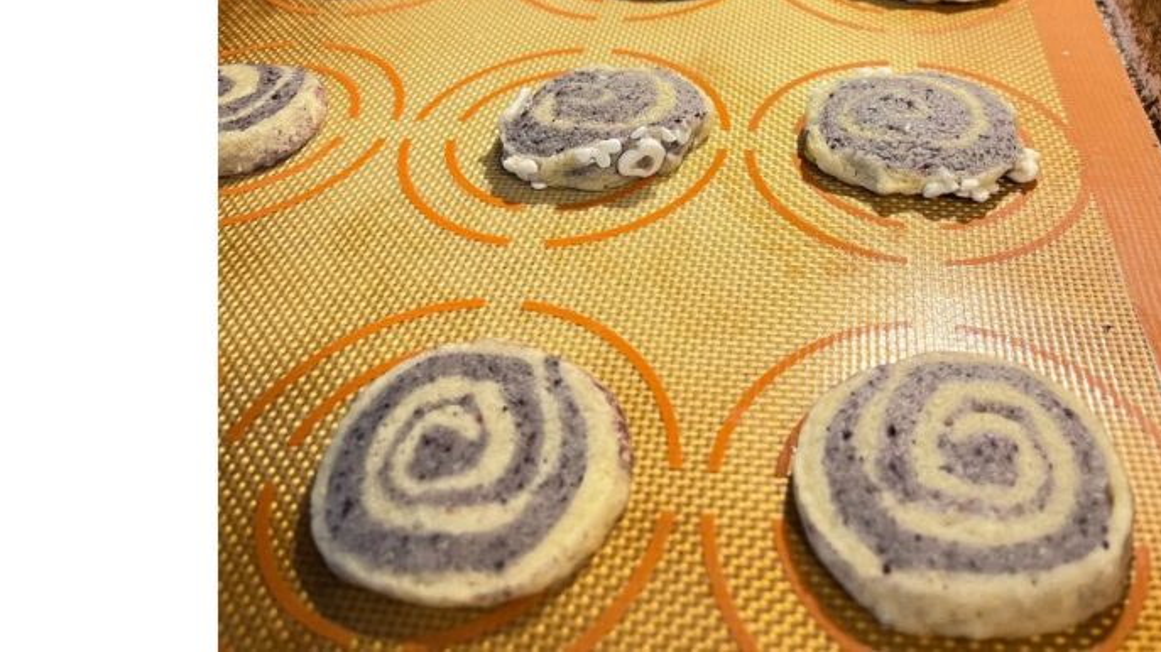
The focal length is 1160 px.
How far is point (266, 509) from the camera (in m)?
0.194
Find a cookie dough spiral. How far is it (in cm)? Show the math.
Location: (964, 499)
Edges: (800, 440), (1129, 558)
Size in the image = √((1129 − 800)² + (558 − 440)²) = 350 px
True size ≈ 5.6 cm
Distance = focal length × true size / size in the image = 1160 × 5.6 / 350 = 18.6 cm
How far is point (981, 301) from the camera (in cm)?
22.8
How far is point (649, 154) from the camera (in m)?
0.253
